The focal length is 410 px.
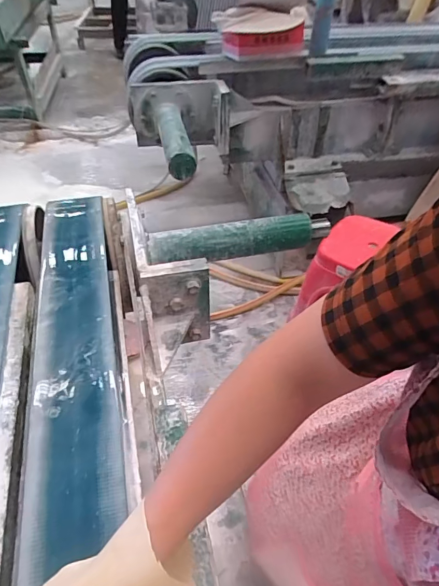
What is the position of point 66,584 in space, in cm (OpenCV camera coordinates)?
(-11.2, 21.3, 28.2)

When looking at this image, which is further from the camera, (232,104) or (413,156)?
(413,156)

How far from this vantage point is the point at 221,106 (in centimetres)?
155.1

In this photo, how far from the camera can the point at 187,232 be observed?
1002 millimetres

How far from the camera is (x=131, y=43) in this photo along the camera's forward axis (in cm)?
176.5

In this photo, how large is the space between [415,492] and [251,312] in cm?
149.3

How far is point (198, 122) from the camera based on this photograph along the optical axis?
1.695 meters

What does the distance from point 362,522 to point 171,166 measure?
3.628ft

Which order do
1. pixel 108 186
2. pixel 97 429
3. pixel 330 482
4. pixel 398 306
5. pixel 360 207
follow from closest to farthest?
pixel 398 306
pixel 97 429
pixel 330 482
pixel 360 207
pixel 108 186

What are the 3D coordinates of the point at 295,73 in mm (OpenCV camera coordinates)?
(294, -842, 1688)

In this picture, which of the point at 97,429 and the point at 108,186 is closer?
the point at 97,429

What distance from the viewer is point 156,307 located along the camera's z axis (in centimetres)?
84.1

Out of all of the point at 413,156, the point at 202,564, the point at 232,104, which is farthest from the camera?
the point at 413,156

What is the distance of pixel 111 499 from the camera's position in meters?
0.445

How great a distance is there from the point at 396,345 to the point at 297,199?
1.554m

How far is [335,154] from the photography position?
189.1 centimetres

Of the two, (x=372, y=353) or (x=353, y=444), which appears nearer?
(x=372, y=353)

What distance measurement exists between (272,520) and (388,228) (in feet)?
3.387

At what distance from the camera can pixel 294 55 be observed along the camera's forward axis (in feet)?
5.351

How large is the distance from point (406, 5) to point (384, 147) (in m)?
1.019

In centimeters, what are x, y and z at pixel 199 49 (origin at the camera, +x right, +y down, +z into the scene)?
(-7.9, -96.6, 175.1)

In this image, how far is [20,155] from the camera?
258.5 centimetres

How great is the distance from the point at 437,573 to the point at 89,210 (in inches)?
33.03
